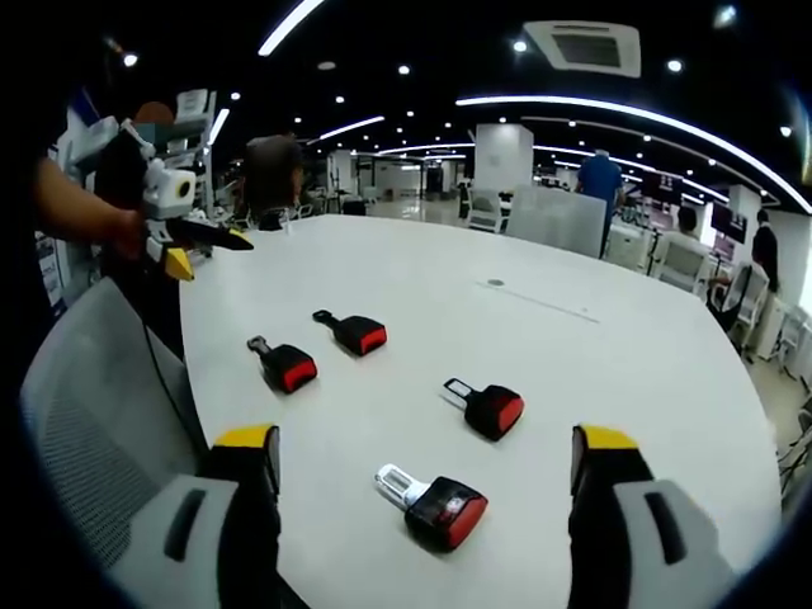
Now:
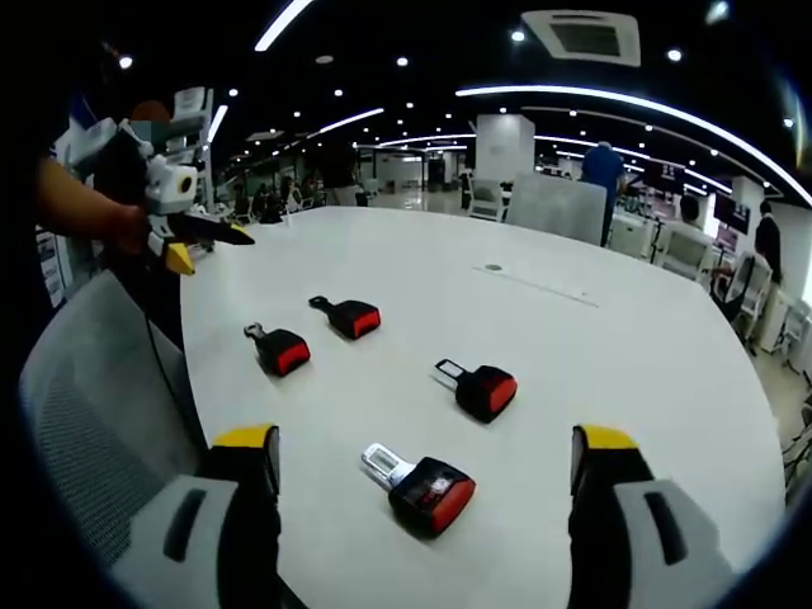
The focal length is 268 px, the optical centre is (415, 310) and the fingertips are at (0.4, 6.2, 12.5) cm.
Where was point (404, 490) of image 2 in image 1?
[419, 509]
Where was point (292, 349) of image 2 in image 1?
[299, 366]
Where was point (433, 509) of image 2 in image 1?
[449, 527]
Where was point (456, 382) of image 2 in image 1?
[464, 401]
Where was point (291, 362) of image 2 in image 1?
[297, 378]
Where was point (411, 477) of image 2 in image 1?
[426, 497]
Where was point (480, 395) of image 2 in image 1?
[488, 414]
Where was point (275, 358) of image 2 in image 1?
[282, 375]
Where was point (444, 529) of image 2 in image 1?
[458, 545]
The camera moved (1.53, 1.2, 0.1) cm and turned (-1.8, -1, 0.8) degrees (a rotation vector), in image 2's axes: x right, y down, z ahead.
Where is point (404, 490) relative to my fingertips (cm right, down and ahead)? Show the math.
In image 1: (419, 509)
Lens distortion: too large to triangulate
Depth ~ 14.8 cm
Right of the camera ~ -0.8 cm
Down from the camera ~ 11.9 cm
Offset = (right, down, depth) - fingertips = (-0.8, 11.9, 14.8) - (0.4, 6.2, 12.5) = (-1.2, 5.7, 2.3) cm
Is that point where the fingertips would close? no
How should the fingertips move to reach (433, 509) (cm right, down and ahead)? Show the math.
In image 1: (449, 527)
Lens distortion: too large to triangulate
Depth ~ 13.4 cm
Right of the camera ~ 1.1 cm
Down from the camera ~ 12.5 cm
Offset = (right, down, depth) - fingertips = (1.1, 12.5, 13.4) - (0.4, 6.2, 12.5) = (0.7, 6.3, 0.9) cm
Is that point where the fingertips would close? no
